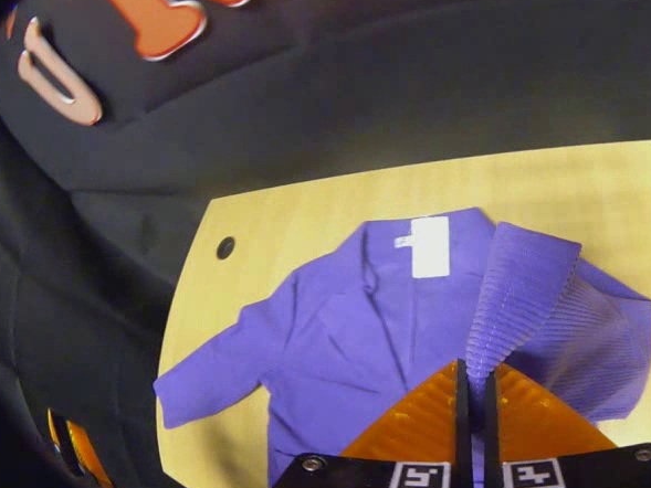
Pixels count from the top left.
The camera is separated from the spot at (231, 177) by 664 mm.
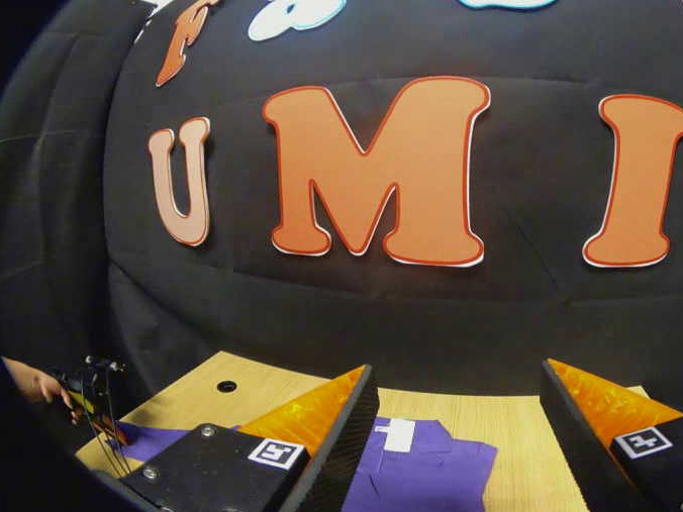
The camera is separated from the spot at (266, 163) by 536 mm.
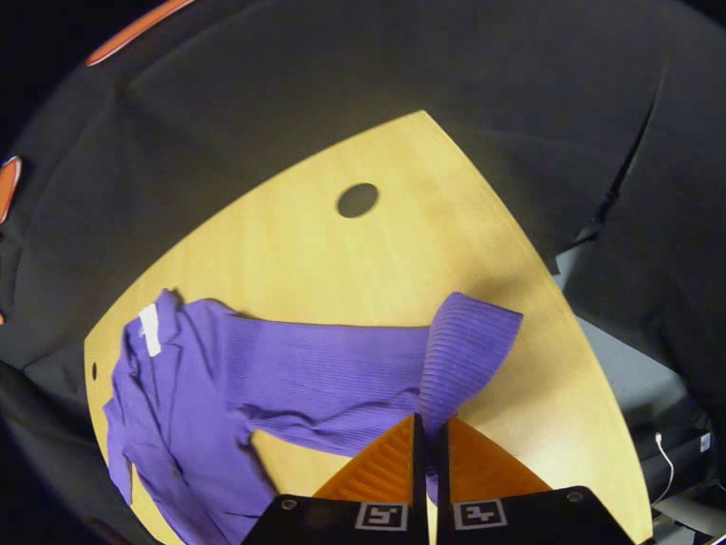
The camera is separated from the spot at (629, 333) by 695 mm.
